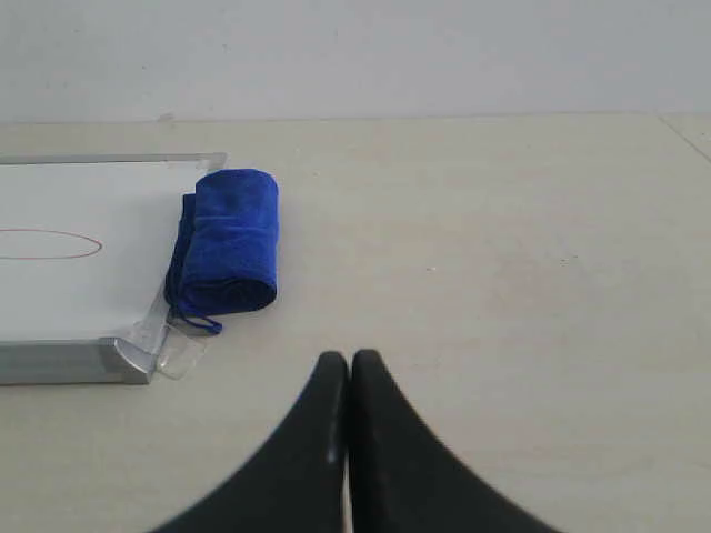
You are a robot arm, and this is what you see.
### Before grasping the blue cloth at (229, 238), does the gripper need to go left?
Yes

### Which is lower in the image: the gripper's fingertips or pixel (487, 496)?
Pixel (487, 496)

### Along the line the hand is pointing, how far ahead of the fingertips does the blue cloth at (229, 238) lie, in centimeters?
27.7 cm

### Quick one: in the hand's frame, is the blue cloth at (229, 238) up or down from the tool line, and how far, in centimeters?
6.4 cm down

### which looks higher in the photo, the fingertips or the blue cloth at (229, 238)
The blue cloth at (229, 238)

